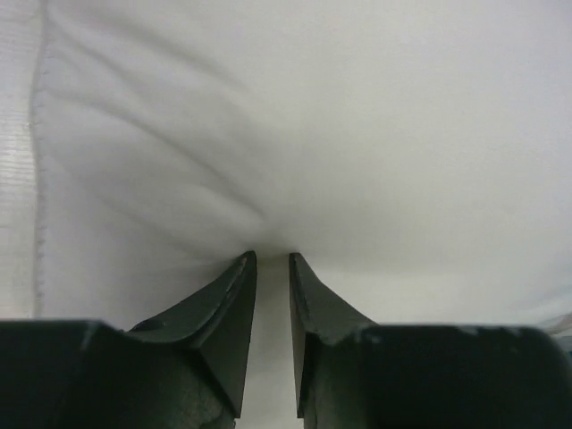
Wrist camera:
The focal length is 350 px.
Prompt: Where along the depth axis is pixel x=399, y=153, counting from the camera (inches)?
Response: 5.6 inches.

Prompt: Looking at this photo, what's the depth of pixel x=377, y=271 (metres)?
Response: Estimated at 0.157 metres.

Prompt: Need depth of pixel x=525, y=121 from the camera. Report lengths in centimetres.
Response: Approximately 15.1 centimetres.

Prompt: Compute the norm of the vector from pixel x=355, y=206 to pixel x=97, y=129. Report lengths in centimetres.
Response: I get 10.2 centimetres.

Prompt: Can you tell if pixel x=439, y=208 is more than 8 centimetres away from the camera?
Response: yep

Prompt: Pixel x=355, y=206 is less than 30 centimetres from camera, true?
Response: yep

